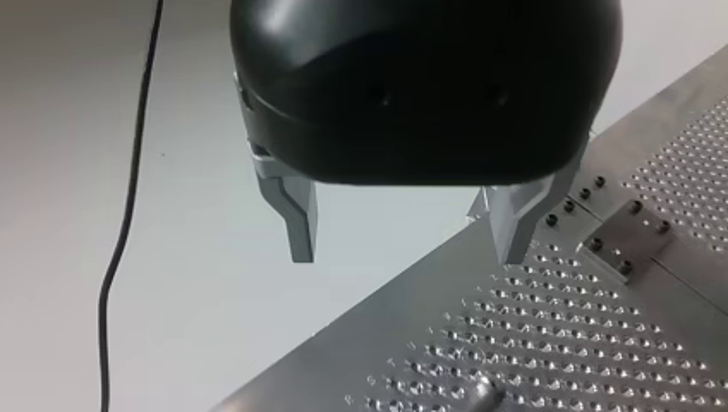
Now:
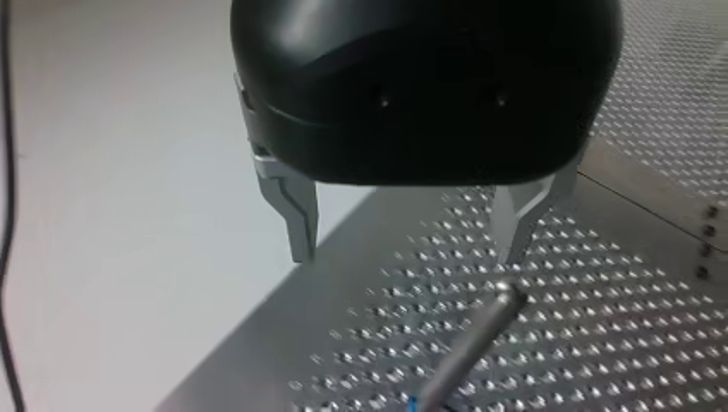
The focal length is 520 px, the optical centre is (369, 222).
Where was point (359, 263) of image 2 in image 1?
[408, 317]
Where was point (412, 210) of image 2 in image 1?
[471, 273]
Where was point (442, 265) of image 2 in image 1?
[488, 332]
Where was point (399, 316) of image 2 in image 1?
[434, 375]
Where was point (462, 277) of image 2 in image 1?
[506, 348]
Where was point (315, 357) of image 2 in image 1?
[348, 398]
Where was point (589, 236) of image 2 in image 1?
[654, 329]
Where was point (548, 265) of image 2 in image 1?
[601, 352]
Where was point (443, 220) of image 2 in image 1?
[499, 288]
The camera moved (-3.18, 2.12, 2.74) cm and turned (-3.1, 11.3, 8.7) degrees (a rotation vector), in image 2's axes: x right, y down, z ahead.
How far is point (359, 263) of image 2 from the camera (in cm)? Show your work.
In image 1: (408, 317)
Lens distortion: small
With the camera's turn undone = (408, 317) rotated by (3.1, -11.3, -8.7) degrees = (317, 289)
Parallax in x = 317 − 359 = -42 px
Pixels from centre = 317 − 369 = -52 px
Depth = (focal length × move right − pixels from centre × move ahead) / parallax = (520 × (-3.18) − (-52) × 2.74) / (-42) = (-1653.6 − (-142.48)) / (-42) = -1511.12 / (-42) = 36.0 cm
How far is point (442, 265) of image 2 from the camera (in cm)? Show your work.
In image 1: (488, 332)
Lens distortion: small
With the camera's turn undone = (488, 332) rotated by (3.1, -11.3, -8.7) degrees = (396, 289)
Parallax in x = 396 − 442 = -46 px
Pixels from centre = 396 − 369 = 27 px
Depth = (focal length × move right − pixels from centre × move ahead) / parallax = (520 × (-3.18) − 27 × 2.74) / (-46) = (-1653.6 − 73.98) / (-46) = -1727.58 / (-46) = 37.6 cm
